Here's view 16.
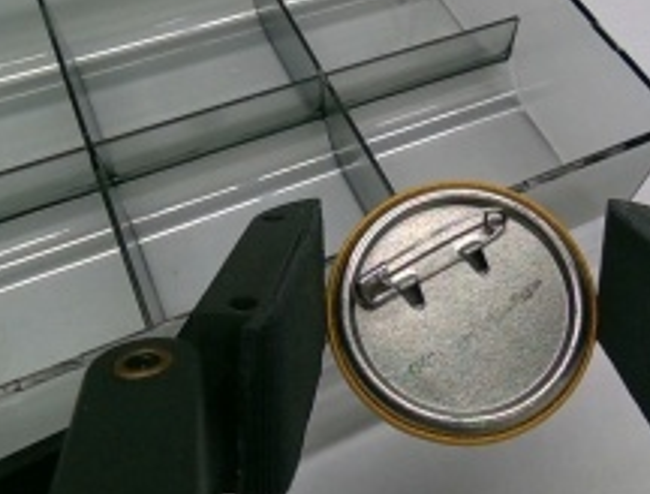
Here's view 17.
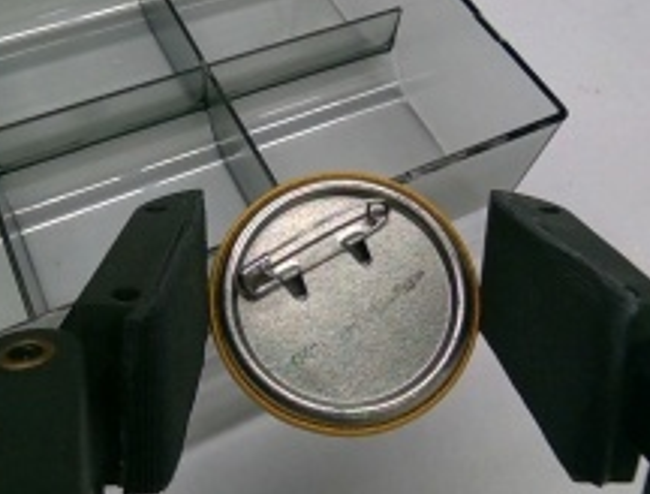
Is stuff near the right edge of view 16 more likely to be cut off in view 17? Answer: no
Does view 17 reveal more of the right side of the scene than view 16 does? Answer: yes
